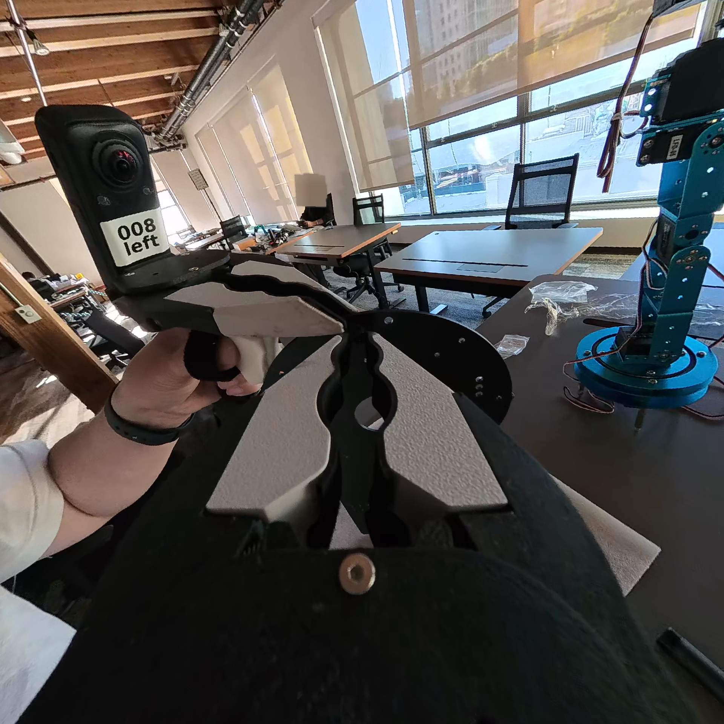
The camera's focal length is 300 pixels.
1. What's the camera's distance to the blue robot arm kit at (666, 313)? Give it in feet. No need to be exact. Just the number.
1
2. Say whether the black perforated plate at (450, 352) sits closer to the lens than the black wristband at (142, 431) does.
Yes.
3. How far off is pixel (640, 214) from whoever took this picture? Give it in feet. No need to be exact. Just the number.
8
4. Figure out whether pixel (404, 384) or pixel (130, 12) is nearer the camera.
pixel (404, 384)
